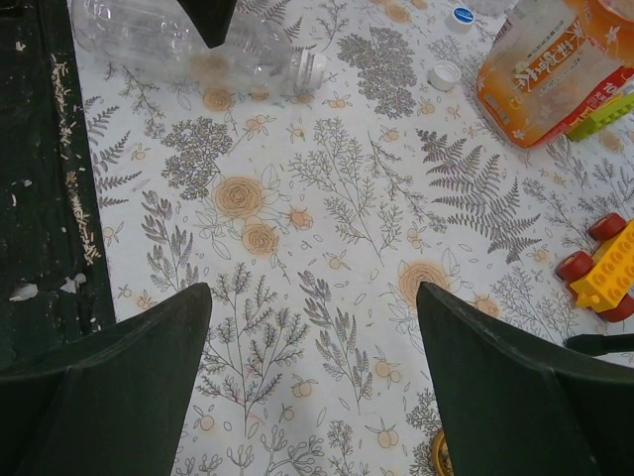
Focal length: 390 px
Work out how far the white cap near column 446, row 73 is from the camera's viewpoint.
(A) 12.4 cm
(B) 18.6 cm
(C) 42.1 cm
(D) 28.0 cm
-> (C) 42.1 cm
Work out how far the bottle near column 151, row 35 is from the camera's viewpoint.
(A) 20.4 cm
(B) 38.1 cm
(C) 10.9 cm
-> (B) 38.1 cm
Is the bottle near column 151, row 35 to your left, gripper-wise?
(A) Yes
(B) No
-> (A) Yes
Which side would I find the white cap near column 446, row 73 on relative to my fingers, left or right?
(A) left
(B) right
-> (B) right
